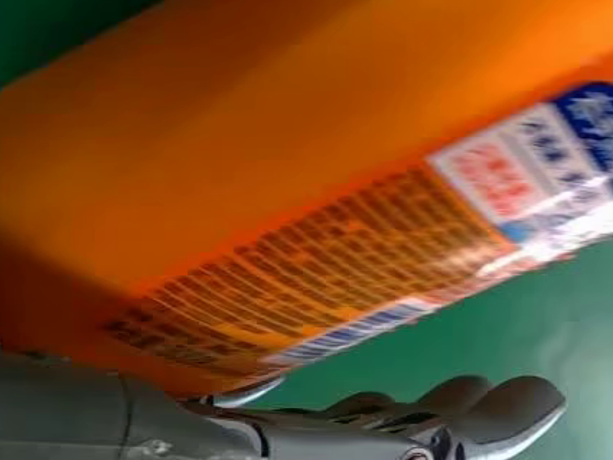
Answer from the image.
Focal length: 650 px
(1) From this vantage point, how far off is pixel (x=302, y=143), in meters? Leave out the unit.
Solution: 0.086
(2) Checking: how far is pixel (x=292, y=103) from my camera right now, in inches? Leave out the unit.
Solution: 3.3
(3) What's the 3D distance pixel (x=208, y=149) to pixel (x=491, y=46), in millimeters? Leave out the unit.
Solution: 39
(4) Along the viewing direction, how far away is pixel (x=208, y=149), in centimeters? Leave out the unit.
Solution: 8.8
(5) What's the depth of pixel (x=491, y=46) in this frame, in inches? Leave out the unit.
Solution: 3.1
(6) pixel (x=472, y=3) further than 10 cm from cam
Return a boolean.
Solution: false
